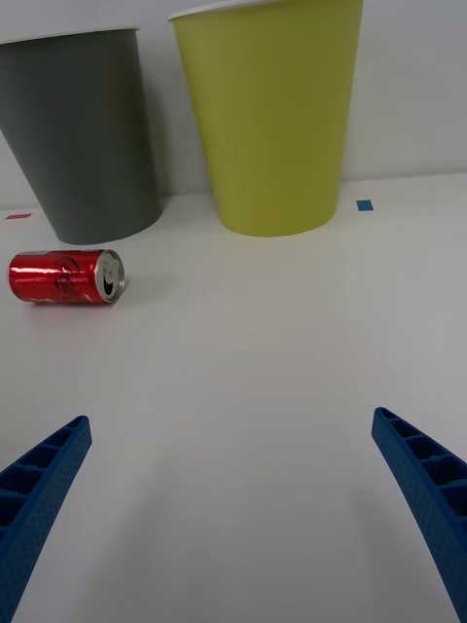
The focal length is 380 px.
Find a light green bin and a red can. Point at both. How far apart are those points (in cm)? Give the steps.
Light green bin: pixel (272, 117), depth ≈ 38.0 cm
Red can: pixel (64, 276), depth ≈ 36.0 cm
Difference across the image ≈ 25.7 cm
Depth difference = 38.0 - 36.0 = 2.0 cm
Distance = √(difference across the image² + depth difference²) = √(25.7² + 2.0²) = 25.8 cm
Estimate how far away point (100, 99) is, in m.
0.422
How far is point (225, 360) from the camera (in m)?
0.300
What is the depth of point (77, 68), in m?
0.393
